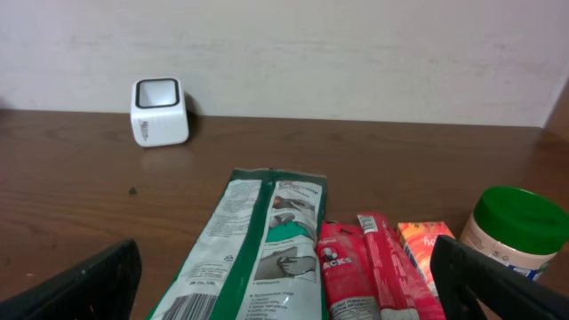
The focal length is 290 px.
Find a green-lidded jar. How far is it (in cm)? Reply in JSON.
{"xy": [515, 232], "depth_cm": 24.1}
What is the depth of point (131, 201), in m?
0.376
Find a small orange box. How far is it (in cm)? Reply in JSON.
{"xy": [425, 244], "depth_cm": 28.7}
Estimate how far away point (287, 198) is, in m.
0.333
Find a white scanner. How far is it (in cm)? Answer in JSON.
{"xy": [160, 112], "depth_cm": 47.4}
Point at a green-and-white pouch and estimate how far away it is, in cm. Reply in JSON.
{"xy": [253, 249], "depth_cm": 26.7}
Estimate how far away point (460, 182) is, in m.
0.435
